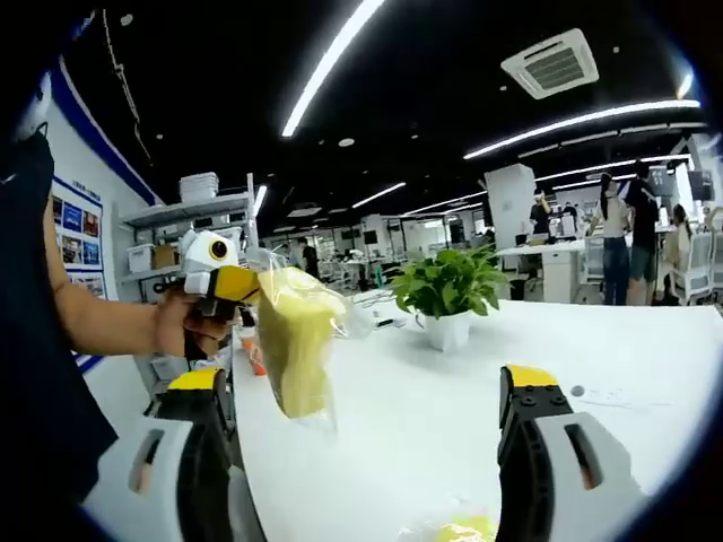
Is the distance from the camera to the potted green plant at (446,296) smaller than the distance from the camera to pixel (479,391)? No
Checking: how far is pixel (366,207) from my camera right now? A rough figure will do. Answer in a sentence. Its depth is about 565 centimeters.
Kindly provide the distance between the potted green plant at (446,296) and pixel (366,207). A rough figure will do. Answer in a sentence. That's roughly 530 centimeters.
How big is the depth gap between pixel (391,125) and pixel (203,402)? A rough figure will do. Answer in a sentence. I'd say 286 centimeters.
How far from the camera would you say pixel (359,68) is? A rough figure will do. Tell me briefly. 168 centimeters, roughly.
